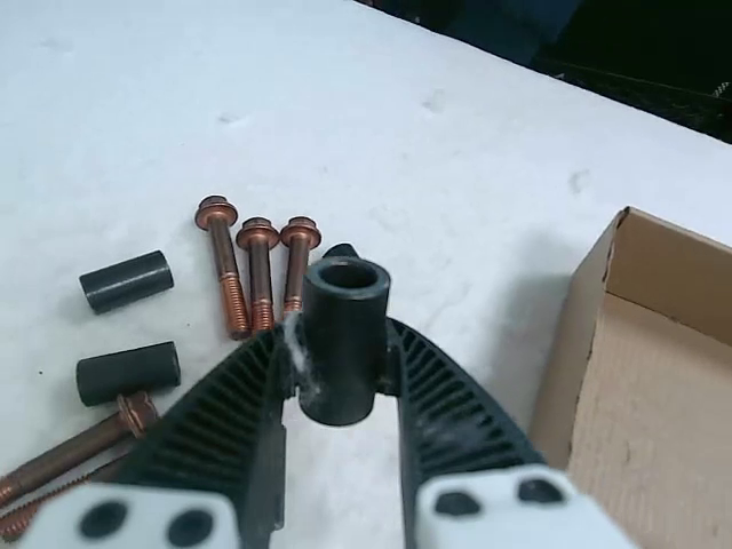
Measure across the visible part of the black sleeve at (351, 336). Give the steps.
Actual size ≈ 2.2 cm
Edges: (299, 333), (387, 338)
Apparent size = √((387 - 299)² + (338 - 333)²) = 88 px
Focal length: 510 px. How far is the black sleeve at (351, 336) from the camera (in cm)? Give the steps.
Depth = focal length × actual size / apparent size = 510 × 2.2 / 88 = 12.8 cm
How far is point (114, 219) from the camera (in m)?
0.264
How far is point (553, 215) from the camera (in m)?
0.321
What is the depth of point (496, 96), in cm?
40.4
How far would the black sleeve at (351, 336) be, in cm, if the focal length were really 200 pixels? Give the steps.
Depth = focal length × actual size / apparent size = 200 × 2.2 / 88 = 5.0 cm
